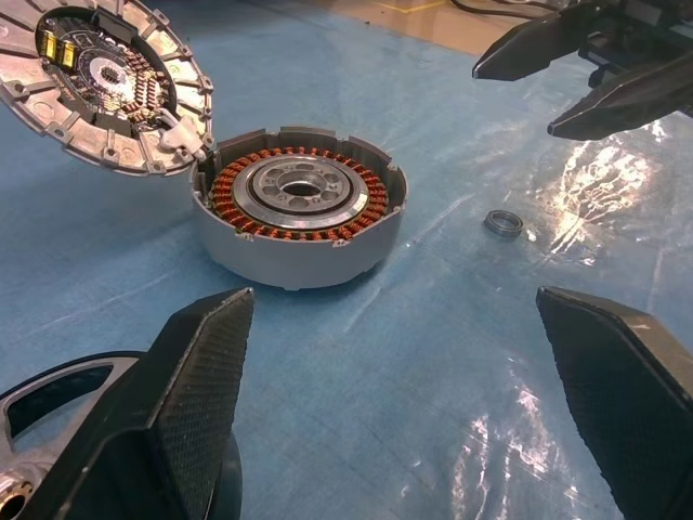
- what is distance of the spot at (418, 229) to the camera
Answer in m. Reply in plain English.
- It's 0.222 m away.
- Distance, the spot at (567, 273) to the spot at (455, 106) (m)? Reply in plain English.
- Estimated: 0.201 m.
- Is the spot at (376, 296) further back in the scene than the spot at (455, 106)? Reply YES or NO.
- NO
